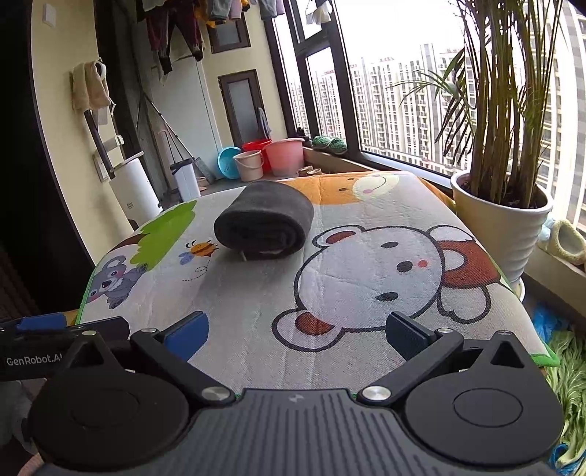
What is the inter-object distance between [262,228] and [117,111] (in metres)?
2.101

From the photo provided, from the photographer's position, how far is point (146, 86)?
7.202 feet

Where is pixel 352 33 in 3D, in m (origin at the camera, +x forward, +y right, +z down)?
(1.389, 0.381, -1.470)

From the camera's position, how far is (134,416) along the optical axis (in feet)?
0.142

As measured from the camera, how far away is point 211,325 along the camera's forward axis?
0.279 m

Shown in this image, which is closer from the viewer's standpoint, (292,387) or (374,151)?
(292,387)

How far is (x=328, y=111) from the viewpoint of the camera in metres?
2.137

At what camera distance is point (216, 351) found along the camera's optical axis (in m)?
0.246

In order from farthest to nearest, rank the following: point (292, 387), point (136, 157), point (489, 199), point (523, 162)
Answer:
point (136, 157)
point (489, 199)
point (523, 162)
point (292, 387)

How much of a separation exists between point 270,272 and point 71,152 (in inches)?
32.01

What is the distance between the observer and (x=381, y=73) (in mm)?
1385

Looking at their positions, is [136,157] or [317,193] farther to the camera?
[136,157]

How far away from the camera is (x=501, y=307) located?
20.5cm

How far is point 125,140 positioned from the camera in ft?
5.611

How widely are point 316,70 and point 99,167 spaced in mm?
1996

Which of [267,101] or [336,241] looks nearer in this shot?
[336,241]

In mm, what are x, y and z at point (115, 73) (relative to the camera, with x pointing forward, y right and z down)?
(1427, -1400, -1376)

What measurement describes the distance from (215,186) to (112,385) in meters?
2.915

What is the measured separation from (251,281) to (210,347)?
0.105 metres

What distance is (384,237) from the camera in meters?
0.353

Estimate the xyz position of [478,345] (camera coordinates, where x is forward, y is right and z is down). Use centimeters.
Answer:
(7.4, 6.2, 3.2)

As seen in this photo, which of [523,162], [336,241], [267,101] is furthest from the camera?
[267,101]

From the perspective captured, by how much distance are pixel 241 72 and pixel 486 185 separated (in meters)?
2.897
